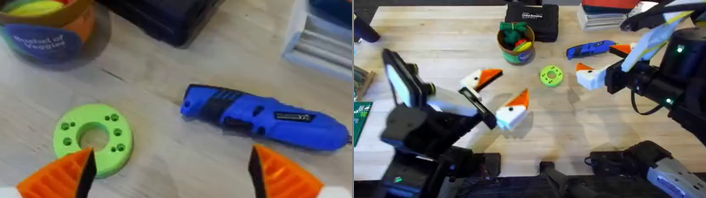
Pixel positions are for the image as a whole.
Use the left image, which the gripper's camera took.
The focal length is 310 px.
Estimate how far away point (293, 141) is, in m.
0.37
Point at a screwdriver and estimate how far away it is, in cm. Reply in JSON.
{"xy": [264, 122], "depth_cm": 36.4}
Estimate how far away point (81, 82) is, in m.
0.40
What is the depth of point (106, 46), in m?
0.43
